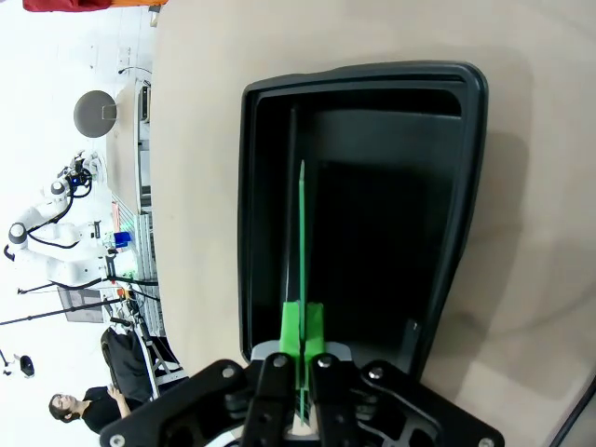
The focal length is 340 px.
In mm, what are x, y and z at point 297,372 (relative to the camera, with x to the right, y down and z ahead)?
(0, 50, 113)

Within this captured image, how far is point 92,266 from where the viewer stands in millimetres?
1328

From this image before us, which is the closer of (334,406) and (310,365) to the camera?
(334,406)

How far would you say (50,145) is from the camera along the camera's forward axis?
214.6cm

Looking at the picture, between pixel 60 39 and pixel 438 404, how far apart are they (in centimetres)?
322.0

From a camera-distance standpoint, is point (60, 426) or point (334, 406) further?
point (60, 426)

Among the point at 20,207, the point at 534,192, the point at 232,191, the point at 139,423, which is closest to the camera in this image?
the point at 139,423

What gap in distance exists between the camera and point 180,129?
0.36 metres

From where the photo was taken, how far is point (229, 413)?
97 millimetres

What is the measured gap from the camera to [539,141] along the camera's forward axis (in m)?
0.09

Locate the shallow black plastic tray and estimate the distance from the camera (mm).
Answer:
(262, 186), 199 mm

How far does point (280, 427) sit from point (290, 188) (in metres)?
0.15

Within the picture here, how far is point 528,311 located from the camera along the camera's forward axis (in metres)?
0.10

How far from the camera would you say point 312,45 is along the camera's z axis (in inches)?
6.93

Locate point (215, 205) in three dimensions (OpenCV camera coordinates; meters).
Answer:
(-0.077, -0.025, 0.307)

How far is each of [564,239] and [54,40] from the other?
10.609ft

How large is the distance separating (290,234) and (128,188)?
4.739 ft

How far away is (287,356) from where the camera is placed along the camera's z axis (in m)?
0.11
